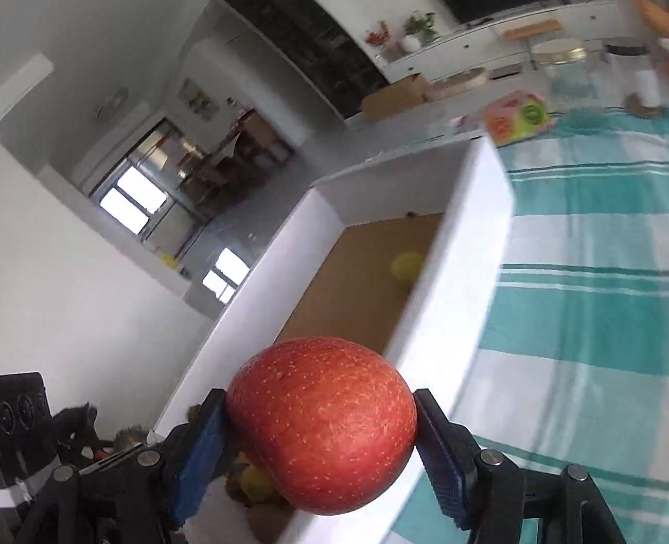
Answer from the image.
The extra depth of the point at (154,232) over the point at (361,64) is 1.85 m.
From the look of it, the point at (455,318) is 0.23 m from the camera.
From the viewpoint, the point at (79,371) is farther than the point at (285,286) by approximately 0.92 m.
The point at (455,318) lies at a distance from the point at (361,64) of about 3.17 m.
Measured point to point, the point at (301,250) and the point at (79,371) are 1.85 m apart.
